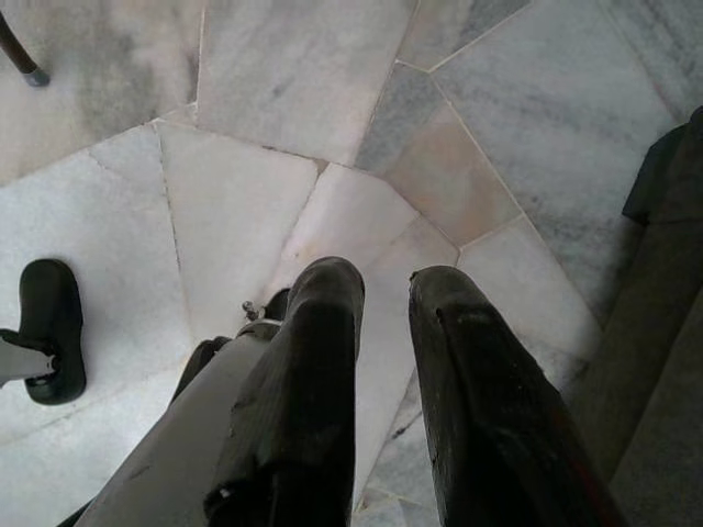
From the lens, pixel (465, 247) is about 25.7 in away.
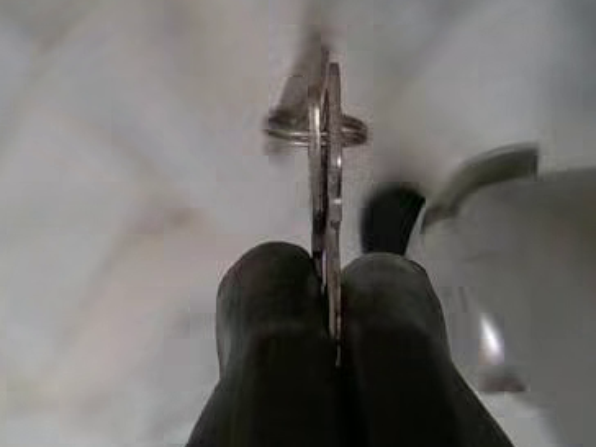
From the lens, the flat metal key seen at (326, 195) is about 4.0 in away.
